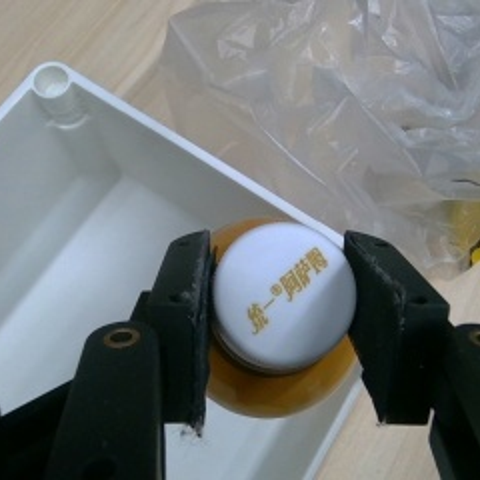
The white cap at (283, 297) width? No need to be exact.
3 cm
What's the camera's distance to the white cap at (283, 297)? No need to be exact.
9 cm
